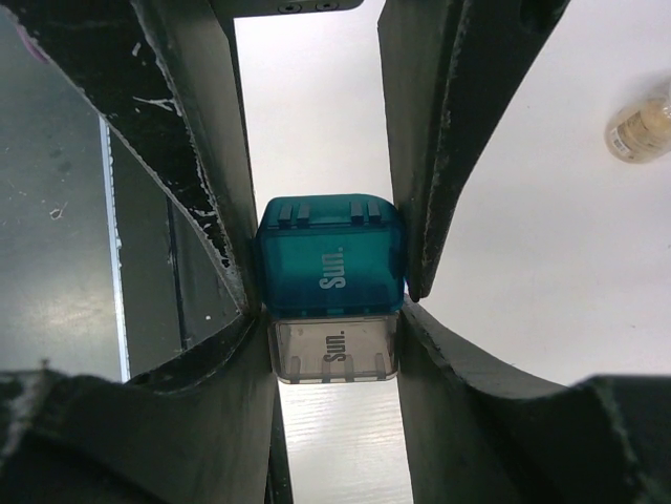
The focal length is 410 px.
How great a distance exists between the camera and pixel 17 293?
0.428 m

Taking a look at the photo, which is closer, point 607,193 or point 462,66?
point 462,66

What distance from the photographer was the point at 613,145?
0.351 metres

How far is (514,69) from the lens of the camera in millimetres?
69

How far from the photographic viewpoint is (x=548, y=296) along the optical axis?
35.6 centimetres

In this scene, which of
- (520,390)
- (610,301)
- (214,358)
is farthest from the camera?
(610,301)

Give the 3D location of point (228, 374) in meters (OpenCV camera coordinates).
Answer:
(-0.022, 0.023, 0.078)

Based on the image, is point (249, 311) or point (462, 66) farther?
point (249, 311)

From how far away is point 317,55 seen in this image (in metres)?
0.406

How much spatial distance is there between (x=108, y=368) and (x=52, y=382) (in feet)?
1.434

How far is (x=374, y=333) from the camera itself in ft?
0.414

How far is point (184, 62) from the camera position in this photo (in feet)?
0.212

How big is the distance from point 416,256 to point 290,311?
1.64 inches

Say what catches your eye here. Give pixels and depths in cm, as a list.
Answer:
- small pale yellowish cylinder (636,128): 31.7 cm

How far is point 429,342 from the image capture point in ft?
0.316

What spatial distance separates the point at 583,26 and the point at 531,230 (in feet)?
0.639

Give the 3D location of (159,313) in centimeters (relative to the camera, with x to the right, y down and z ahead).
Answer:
(-17.8, 5.8, 40.3)

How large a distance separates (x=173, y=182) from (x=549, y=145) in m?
0.372
